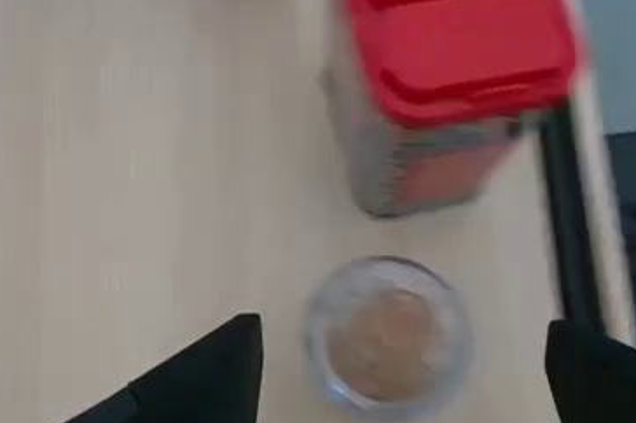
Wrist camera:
the red-topped tin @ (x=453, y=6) distance (gripper tips) (centimetres): 7.1
